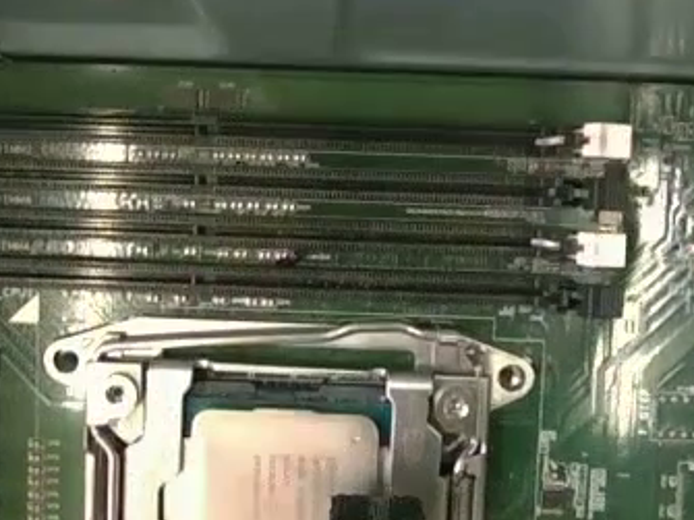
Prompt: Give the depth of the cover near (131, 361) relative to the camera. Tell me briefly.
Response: 169 millimetres, roughly.

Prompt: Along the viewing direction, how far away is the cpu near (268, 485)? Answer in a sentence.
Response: The cpu near (268, 485) sits about 169 millimetres away.

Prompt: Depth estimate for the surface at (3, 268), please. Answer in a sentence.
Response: It's roughly 171 millimetres from the lens.

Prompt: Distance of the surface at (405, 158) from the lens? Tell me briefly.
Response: Maybe 170 millimetres.

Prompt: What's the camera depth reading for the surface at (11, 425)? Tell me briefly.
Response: About 174 millimetres from the camera.

